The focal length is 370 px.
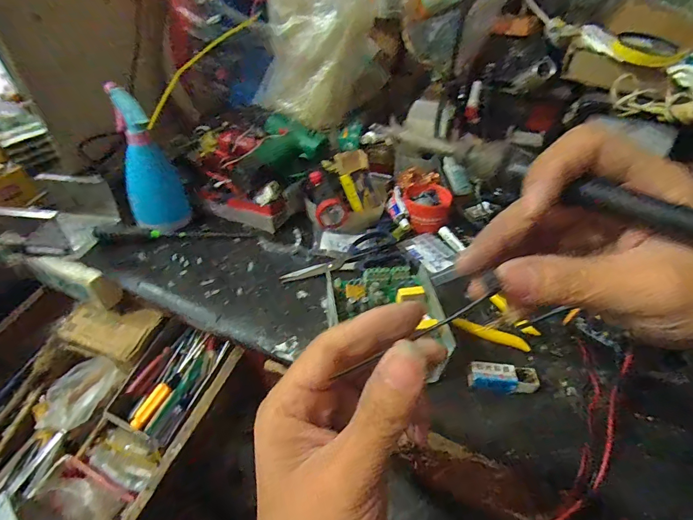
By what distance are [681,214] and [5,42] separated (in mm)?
777

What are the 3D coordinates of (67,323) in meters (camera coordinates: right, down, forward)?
(-0.419, 0.096, 0.561)

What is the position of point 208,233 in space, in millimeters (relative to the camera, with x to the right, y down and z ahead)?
(-217, -41, 587)

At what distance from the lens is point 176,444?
44.6cm

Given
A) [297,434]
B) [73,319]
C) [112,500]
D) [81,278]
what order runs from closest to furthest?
[297,434], [112,500], [81,278], [73,319]

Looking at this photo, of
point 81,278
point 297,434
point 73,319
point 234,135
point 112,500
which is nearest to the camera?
point 297,434

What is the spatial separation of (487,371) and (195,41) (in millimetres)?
746

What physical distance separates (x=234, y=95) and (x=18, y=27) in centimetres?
32.6

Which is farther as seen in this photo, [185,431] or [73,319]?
[73,319]

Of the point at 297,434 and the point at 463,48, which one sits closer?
the point at 297,434

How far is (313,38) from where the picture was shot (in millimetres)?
631

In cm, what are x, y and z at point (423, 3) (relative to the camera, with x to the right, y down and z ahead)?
(13.7, -45.4, 66.1)

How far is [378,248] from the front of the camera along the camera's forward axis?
0.565 metres

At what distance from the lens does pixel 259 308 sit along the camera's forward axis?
1.576 ft

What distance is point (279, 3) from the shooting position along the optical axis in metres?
0.621

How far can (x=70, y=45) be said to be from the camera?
605mm

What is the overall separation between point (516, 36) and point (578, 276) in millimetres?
725

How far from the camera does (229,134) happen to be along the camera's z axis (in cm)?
66.6

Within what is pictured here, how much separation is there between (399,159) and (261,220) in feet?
0.958

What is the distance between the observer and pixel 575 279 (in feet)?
0.522

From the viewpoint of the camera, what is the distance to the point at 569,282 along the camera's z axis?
16.0 centimetres

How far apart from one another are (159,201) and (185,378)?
0.856 ft
